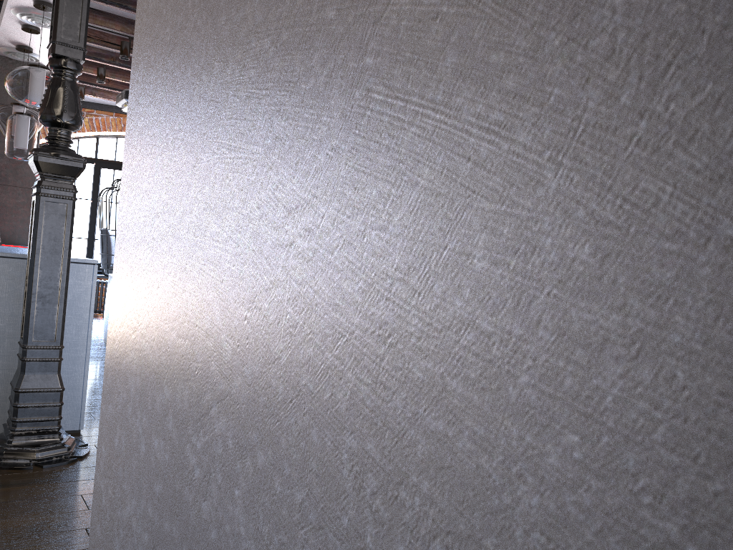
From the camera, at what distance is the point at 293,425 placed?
1.70 feet

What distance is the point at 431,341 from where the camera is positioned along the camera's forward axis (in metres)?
0.38

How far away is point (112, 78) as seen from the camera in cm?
645

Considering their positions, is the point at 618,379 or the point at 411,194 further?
the point at 411,194

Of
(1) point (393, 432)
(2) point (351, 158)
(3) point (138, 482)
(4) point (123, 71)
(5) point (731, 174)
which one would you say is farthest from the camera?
(4) point (123, 71)

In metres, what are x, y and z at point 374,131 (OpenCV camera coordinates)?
(0.01, -0.10, 0.45)

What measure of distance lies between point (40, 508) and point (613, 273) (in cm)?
238

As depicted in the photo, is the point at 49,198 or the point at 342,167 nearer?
the point at 342,167

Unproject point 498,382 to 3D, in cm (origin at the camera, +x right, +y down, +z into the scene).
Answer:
(7, 5, 33)

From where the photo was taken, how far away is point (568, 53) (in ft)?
1.02

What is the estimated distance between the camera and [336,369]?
0.47 metres

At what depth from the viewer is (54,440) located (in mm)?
2672

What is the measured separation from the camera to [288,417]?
0.53 metres

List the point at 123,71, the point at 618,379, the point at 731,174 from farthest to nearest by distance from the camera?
the point at 123,71, the point at 618,379, the point at 731,174

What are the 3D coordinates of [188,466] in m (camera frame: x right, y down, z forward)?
(-0.20, 0.21, 0.71)

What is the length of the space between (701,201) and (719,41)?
2.5 inches

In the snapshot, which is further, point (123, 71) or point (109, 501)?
point (123, 71)

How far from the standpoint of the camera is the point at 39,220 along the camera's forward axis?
8.60 ft

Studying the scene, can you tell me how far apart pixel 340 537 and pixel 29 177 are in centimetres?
591

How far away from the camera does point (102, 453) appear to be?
1062 millimetres

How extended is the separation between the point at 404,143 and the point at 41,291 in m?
2.63

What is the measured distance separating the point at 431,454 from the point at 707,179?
21 centimetres

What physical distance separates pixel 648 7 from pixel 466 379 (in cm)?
20
